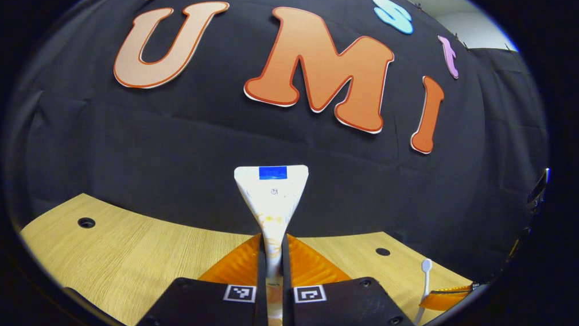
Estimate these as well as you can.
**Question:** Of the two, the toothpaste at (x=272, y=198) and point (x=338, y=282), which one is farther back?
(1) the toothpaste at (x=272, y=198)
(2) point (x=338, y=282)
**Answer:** (1)

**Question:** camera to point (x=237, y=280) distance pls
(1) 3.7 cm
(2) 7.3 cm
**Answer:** (2)

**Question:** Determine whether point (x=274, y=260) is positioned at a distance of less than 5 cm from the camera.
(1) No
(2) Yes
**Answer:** (1)

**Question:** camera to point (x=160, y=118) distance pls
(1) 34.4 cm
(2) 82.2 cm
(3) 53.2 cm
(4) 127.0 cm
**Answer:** (1)

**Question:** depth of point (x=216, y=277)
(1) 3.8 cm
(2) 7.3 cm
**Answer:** (2)

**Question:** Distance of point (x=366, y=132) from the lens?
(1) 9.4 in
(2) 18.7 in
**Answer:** (2)

